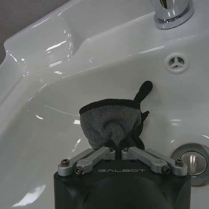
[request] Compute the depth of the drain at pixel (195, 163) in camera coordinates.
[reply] 22.4 centimeters
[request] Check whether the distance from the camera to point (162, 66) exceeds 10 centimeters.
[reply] Yes
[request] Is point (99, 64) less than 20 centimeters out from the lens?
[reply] No
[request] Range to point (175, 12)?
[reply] 21.0 centimeters
